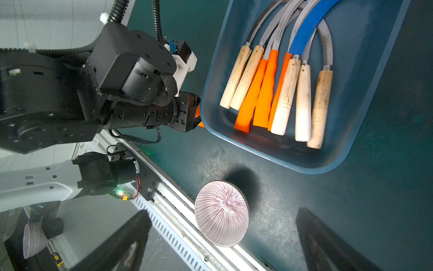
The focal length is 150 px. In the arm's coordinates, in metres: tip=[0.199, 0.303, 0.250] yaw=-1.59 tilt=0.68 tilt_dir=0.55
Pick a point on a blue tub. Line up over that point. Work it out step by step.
Blue tub: at (351, 82)
Going straight down, the gripper lands at: (265, 171)
Error right in the picture ≈ 0.146 m
Error up in the picture ≈ 0.148 m
Picture right, in the arm's axes = (cos(yaw), sin(yaw)) = (cos(-1.59), sin(-1.59)) = (-0.019, -1.000)
Picture up, in the arm's axes = (-sin(yaw), cos(yaw)) = (1.000, -0.019)
Move = error right × picture right + error up × picture up = 0.146 × (-0.019, -1.000) + 0.148 × (1.000, -0.019) = (0.145, -0.149) m
New position = tip + move = (0.199, 0.303) + (0.145, -0.149) = (0.344, 0.154) m
Distance to move = √(0.145² + (-0.149)²) = 0.208 m
Lined up before moving (within 0.02 m)? 0.208 ≥ 0.02, so no
